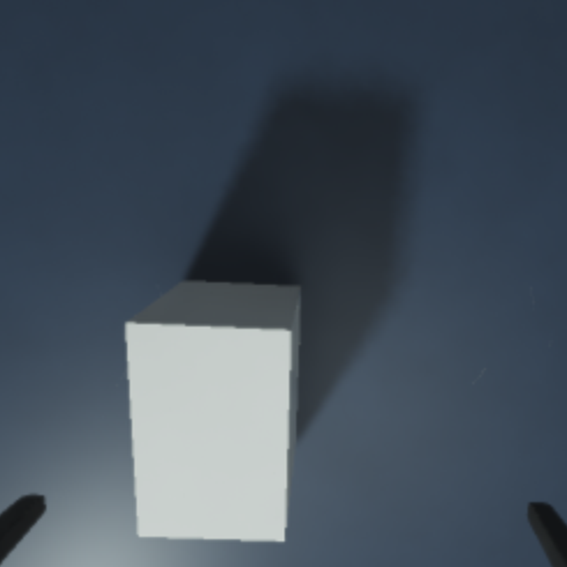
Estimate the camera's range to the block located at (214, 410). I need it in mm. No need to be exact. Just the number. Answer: 221
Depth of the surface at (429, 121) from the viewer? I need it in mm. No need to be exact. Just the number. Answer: 279
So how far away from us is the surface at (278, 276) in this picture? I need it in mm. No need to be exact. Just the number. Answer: 299
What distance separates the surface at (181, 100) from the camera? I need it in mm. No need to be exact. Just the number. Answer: 287
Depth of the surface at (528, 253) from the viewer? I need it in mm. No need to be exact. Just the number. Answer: 286
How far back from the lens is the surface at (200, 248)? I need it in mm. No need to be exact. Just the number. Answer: 299
